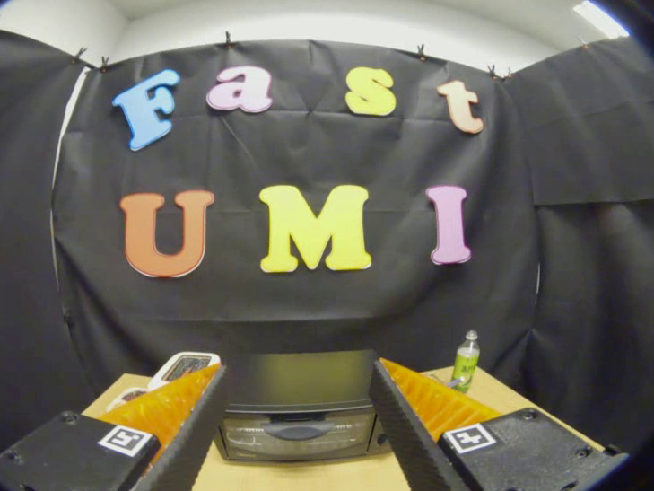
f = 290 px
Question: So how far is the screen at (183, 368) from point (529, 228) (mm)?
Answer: About 1230 millimetres.

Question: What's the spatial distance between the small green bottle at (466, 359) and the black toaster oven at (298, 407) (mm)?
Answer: About 441 millimetres.

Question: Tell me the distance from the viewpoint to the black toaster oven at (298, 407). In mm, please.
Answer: About 372 millimetres.

